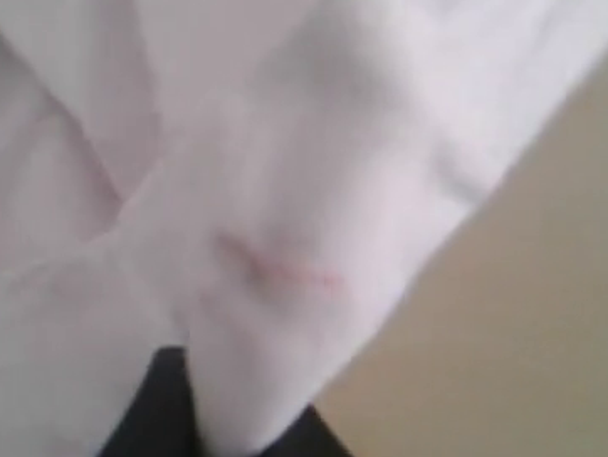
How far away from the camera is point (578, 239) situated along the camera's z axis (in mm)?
154

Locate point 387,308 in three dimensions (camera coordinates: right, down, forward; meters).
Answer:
(0.016, 0.015, 0.162)

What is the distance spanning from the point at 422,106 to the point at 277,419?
7.1 cm

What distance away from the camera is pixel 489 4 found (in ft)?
0.477

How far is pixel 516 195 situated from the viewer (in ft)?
0.511

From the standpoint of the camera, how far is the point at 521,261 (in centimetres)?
15.8

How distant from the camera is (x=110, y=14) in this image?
160 millimetres

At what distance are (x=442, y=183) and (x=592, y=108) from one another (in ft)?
0.091

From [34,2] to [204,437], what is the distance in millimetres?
107

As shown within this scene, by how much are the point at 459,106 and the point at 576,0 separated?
0.026m

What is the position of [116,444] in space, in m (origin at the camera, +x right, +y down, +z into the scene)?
(-0.020, 0.023, 0.090)

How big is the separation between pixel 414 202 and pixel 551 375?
41 mm

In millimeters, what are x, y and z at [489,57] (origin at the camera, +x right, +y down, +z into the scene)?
(32, -30, 148)

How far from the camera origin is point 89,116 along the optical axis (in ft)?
0.540

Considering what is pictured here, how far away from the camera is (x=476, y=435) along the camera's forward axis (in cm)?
16.8

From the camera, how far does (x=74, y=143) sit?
170mm

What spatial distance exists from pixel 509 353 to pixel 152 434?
90mm

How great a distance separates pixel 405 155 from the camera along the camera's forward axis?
0.150 metres
